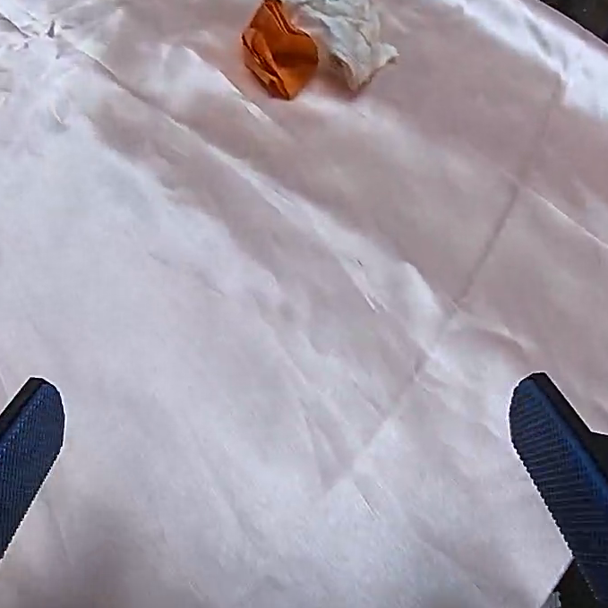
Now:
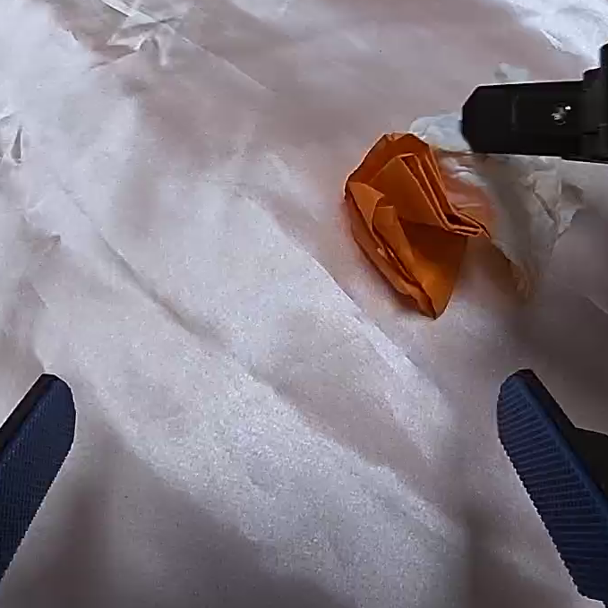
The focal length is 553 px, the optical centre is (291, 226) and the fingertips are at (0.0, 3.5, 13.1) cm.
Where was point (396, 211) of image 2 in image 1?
[262, 35]
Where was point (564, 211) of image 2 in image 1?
[384, 48]
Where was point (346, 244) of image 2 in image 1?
[240, 66]
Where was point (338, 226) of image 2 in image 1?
[237, 58]
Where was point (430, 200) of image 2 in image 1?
[280, 25]
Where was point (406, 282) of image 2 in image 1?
[270, 75]
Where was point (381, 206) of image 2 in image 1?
[256, 36]
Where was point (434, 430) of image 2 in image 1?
[286, 152]
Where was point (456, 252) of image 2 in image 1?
[308, 68]
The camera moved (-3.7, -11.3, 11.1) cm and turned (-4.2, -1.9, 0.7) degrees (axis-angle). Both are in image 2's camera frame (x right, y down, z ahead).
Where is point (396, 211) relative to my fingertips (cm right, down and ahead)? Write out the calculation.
Same point in image 1: (262, 35)
Lens distortion: small
Without the rotation = (262, 35) rotated by (4.2, 1.9, -0.7) degrees = (277, -11)
Parallax in y = -11 - 211 = -222 px
Pixels from centre = -11 - 226 = -237 px
Depth = (focal length × move down - pixels from centre × move ahead) / parallax = (553 × (-11.3) - (-237) × 11.1) / (-222) = (-6248.9 - (-2630.7)) / (-222) = -3618.2 / (-222) = 16.3 cm
Right of the camera = (x - centre x) × depth / focal length = (396 - 291) × 16.3 / 553 = 3.1 cm
Down from the camera = (y - centre y) × depth / focal length = (211 - 226) × 16.3 / 553 = -0.4 cm
Offset = (right, down, depth) - fingertips = (3.1, -0.4, 16.3) - (0.0, 3.5, 13.1) = (3.1, -3.9, 3.2) cm
Would closing now pinch that exact spot? no
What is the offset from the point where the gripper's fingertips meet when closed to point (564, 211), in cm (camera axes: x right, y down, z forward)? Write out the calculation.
Same point in image 1: (384, 48)
Lens distortion: large, but it has little effect on this depth
Without the rotation = (384, 48) rotated by (4.2, 1.9, -0.7) degrees = (403, 0)
Parallax in y = 0 - 211 = -211 px
Pixels from centre = 0 - 226 = -226 px
Depth = (focal length × move down - pixels from centre × move ahead) / parallax = (553 × (-11.3) - (-226) × 11.1) / (-211) = (-6248.9 - (-2508.6)) / (-211) = -3740.3 / (-211) = 17.7 cm
Right of the camera ≈ 9.6 cm
Down from the camera ≈ -0.5 cm
Offset = (right, down, depth) - fingertips = (9.6, -0.5, 17.7) - (0.0, 3.5, 13.1) = (9.6, -4.0, 4.6) cm
Would closing now pinch that exact spot? no
